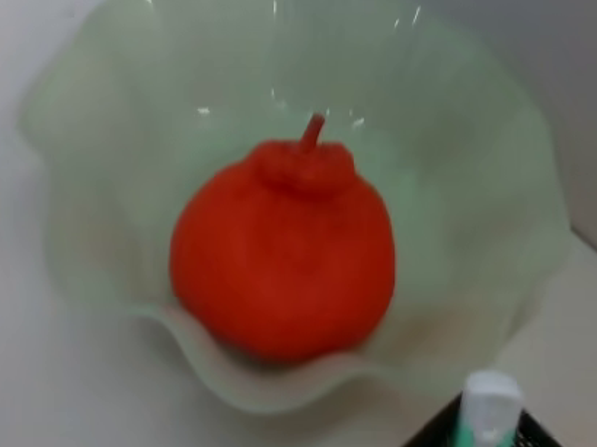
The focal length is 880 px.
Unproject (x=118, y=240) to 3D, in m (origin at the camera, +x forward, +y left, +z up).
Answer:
(0.352, 0.070, -0.007)

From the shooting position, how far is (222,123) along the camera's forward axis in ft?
1.34

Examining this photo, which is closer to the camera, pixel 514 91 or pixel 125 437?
pixel 125 437

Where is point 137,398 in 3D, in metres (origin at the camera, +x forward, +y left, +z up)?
(0.335, 0.059, -0.064)

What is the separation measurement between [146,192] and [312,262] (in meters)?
0.09

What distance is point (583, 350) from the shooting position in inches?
14.95

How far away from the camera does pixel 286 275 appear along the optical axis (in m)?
0.32

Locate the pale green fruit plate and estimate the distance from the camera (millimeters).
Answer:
(92, 123), 356 millimeters

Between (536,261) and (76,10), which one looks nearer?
(536,261)

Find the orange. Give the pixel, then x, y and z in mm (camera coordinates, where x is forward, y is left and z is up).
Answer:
(281,256), at (317, 6, -12)

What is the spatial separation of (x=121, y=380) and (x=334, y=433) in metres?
0.08

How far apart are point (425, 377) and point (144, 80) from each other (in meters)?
0.17

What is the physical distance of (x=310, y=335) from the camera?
1.043ft

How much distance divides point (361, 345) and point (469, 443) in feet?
0.41

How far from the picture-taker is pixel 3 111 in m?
0.40

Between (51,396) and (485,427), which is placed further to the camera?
(51,396)

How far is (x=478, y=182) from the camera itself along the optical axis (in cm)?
38.2

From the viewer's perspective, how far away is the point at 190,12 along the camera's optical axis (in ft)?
1.29

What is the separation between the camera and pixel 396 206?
1.326ft
